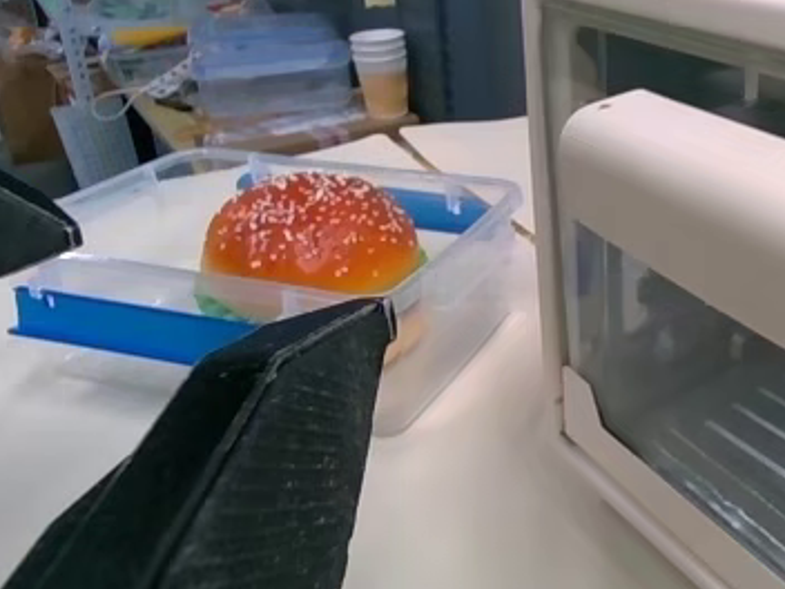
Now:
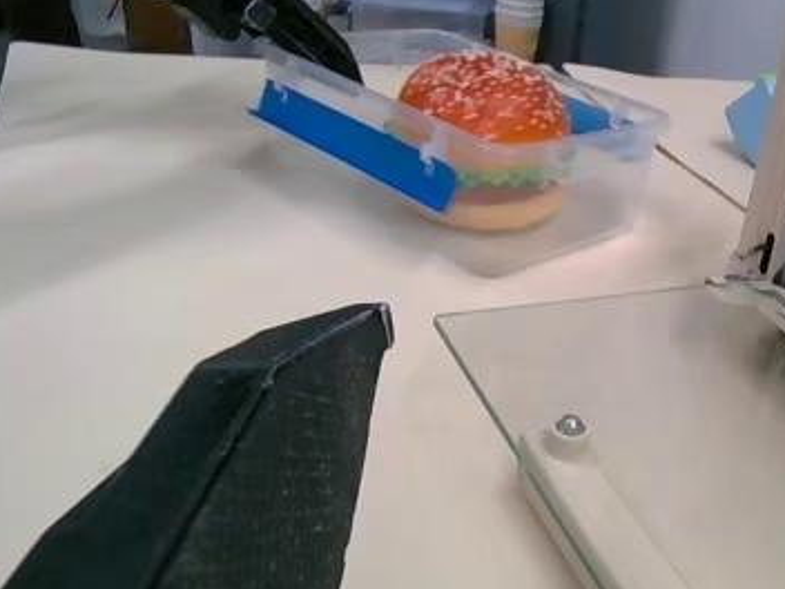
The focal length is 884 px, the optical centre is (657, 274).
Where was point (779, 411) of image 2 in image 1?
out of view
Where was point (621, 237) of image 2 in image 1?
[442, 365]
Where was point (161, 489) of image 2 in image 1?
on the gripper
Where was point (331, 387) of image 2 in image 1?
on the gripper
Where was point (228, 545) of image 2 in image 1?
on the gripper
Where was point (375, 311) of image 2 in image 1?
on the gripper
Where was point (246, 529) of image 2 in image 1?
on the gripper
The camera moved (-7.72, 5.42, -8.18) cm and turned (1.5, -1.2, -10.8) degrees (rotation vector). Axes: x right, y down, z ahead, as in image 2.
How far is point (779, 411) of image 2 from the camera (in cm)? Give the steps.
In image 1: out of view, so can't triangulate
Depth by eye ≈ 35.8 cm
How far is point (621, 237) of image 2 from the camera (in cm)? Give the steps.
In image 1: (442, 365)
Lens distortion: small
Corrected for the turn = (442, 365) rotated by (-1.5, 1.2, 10.8) degrees = (446, 348)
Disparity in x = 446 - 621 = -175 px
Pixels from centre = 446 - 657 = -211 px
Depth = (focal length × move right - pixels from centre × move ahead) / disparity = (884 × (-7.72) - (-211) × (-8.18)) / (-175) = (-6824.48 - 1725.98) / (-175) = -8550.46 / (-175) = 48.9 cm
